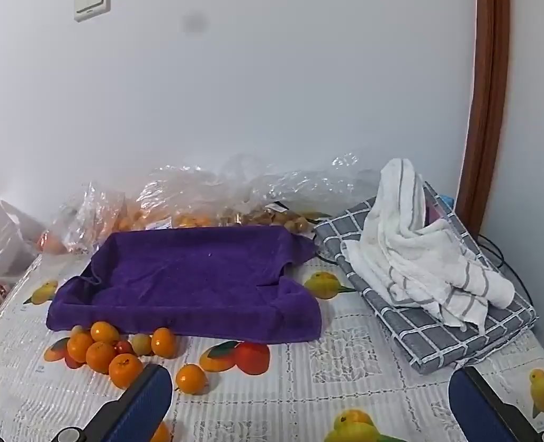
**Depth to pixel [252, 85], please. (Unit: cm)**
58.8 centimetres.

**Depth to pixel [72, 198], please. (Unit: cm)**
60.2 centimetres.

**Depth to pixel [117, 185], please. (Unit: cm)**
67.8 centimetres.

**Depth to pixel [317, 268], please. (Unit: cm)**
50.1 centimetres.

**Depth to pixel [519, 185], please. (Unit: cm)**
48.5 centimetres.

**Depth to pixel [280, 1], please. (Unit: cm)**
51.3 centimetres.

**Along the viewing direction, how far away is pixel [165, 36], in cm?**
54.4 centimetres.

